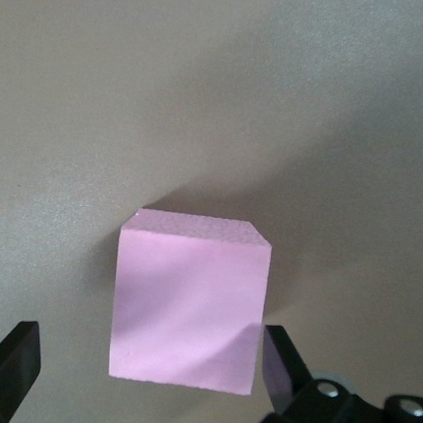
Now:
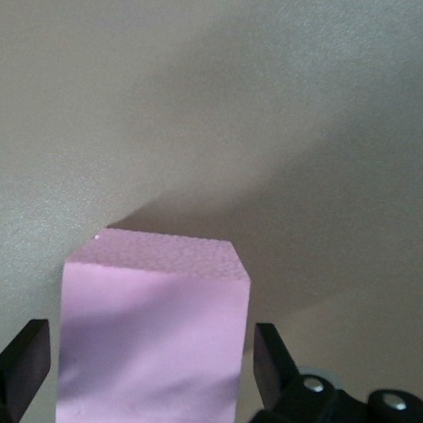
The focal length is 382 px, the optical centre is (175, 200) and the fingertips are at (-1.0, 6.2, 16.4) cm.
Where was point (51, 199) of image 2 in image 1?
[94, 183]
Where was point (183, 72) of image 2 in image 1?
[211, 74]
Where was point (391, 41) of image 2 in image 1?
[390, 51]
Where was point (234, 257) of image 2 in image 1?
[254, 232]
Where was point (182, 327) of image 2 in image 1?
[215, 283]
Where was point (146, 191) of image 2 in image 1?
[177, 177]
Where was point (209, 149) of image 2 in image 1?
[232, 142]
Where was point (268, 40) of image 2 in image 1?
[285, 49]
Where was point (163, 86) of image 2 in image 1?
[193, 87]
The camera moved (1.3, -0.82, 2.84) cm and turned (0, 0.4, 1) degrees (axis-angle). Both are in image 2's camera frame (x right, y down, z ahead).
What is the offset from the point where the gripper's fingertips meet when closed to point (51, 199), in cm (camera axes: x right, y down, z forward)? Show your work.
Match in image 1: (94, 183)
Lens distortion: small
Without the rotation = (94, 183) rotated by (0, -0.4, -1) degrees = (91, 184)
Parallax in x = 91 - 51 = 40 px
Pixels from centre = 91 - 175 = -84 px
Depth = (focal length × move right - pixels from centre × move ahead) / parallax = (382 × 1.3 - (-84) × 2.84) / 40 = (496.6 - (-238.56)) / 40 = 735.16 / 40 = 18.4 cm
Right of the camera = (x - centre x) × depth / focal length = (51 - 175) × 18.4 / 382 = -6.0 cm
Down from the camera = (y - centre y) × depth / focal length = (199 - 200) × 18.4 / 382 = 0.0 cm
Offset = (right, down, depth) - fingertips = (-6.0, 0.0, 18.4) - (-1.0, 6.2, 16.4) = (-5.0, -6.2, 2.0) cm
Between the fingers? no
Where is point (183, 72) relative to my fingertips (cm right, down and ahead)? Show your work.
Match in image 1: (211, 74)
Lens distortion: small
Without the rotation = (211, 74) rotated by (0, -0.4, -1) degrees = (206, 73)
Parallax in x = 206 - 183 = 23 px
Pixels from centre = 206 - 175 = 31 px
Depth = (focal length × move right - pixels from centre × move ahead) / parallax = (382 × 1.3 - 31 × 2.84) / 23 = (496.6 - 88.04) / 23 = 408.56 / 23 = 17.8 cm
Right of the camera = (x - centre x) × depth / focal length = (183 - 175) × 17.8 / 382 = 0.4 cm
Down from the camera = (y - centre y) × depth / focal length = (72 - 200) × 17.8 / 382 = -6.0 cm
Offset = (right, down, depth) - fingertips = (0.4, -6.0, 17.8) - (-1.0, 6.2, 16.4) = (1.4, -12.2, 1.4) cm
Between the fingers? no
